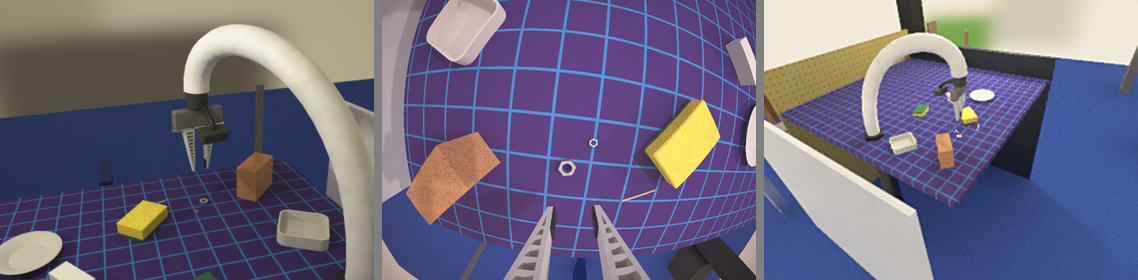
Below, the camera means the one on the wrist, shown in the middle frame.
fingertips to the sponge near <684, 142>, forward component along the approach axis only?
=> That'd be 69 millimetres.
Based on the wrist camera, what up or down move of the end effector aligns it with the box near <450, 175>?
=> Around 18 millimetres up, I think.
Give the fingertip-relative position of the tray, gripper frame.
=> Roughly 159 millimetres left, 201 millimetres up and 104 millimetres forward.
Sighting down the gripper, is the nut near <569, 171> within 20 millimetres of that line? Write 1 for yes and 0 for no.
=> 1
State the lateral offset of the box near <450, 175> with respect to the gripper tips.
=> Approximately 116 millimetres left.
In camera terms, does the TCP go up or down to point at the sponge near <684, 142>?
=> The gripper should go up.
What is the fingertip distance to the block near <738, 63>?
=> 367 millimetres from the fingertips.
